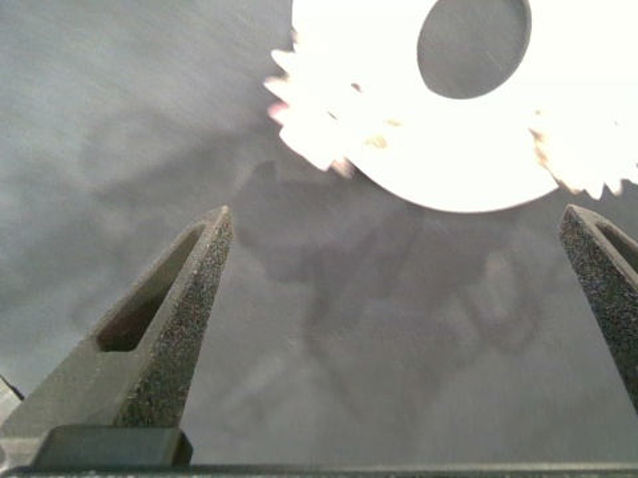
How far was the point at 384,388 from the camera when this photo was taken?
0.787ft

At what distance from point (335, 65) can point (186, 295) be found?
12.3 cm

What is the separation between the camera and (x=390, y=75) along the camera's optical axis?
17.7 cm

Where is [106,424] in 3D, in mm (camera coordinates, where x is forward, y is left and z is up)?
(66, 31, -27)

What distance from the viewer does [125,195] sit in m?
0.217

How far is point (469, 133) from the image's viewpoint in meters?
0.181

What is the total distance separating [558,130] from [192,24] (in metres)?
0.152

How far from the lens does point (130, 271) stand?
23.2cm

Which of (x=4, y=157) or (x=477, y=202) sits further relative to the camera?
(x=4, y=157)

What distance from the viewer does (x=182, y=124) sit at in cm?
20.0

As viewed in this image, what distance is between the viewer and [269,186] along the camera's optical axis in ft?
0.673

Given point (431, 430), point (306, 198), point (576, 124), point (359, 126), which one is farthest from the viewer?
point (431, 430)

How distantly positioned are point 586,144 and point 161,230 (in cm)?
19.1

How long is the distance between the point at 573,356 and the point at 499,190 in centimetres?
10.6

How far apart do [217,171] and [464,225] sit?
119 millimetres

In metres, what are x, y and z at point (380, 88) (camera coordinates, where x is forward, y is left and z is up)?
(0.179, -0.026, 0.063)

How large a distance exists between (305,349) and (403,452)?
92mm

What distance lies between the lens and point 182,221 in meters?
0.217

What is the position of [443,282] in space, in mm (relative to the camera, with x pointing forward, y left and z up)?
(212, -62, -22)

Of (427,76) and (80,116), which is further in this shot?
(80,116)

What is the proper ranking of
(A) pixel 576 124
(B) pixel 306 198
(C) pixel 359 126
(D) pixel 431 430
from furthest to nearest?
1. (D) pixel 431 430
2. (B) pixel 306 198
3. (C) pixel 359 126
4. (A) pixel 576 124

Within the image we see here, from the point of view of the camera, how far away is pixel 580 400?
0.749 ft

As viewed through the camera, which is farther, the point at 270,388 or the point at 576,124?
the point at 270,388
